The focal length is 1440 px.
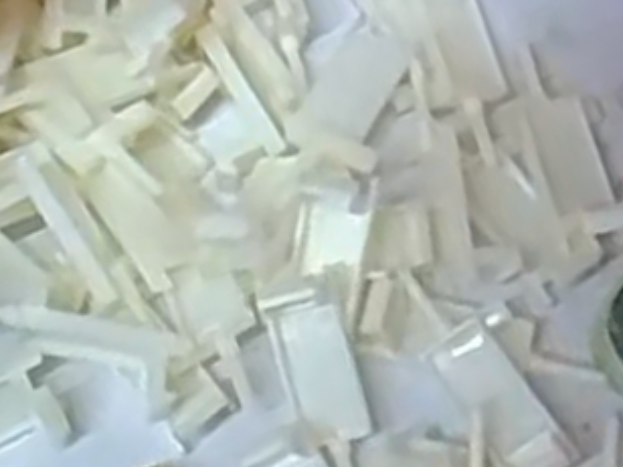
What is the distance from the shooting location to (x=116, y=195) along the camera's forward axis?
0.348 metres

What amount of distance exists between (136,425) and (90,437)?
1.2 cm

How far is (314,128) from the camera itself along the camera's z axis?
358mm

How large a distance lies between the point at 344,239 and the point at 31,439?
91 mm

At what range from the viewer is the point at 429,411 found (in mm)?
354

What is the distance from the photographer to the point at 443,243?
0.360 metres

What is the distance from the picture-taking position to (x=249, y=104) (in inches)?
14.49

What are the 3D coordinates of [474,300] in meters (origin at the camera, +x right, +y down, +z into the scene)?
(0.040, 0.016, 0.363)

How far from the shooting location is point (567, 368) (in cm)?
35.2

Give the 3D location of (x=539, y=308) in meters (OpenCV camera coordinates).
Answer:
(0.056, 0.018, 0.362)

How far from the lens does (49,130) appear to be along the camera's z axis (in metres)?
0.348

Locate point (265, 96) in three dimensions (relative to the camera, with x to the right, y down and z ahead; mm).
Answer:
(-12, -35, 366)

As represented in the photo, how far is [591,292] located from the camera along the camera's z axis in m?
0.364

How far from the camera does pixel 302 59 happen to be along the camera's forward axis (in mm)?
379
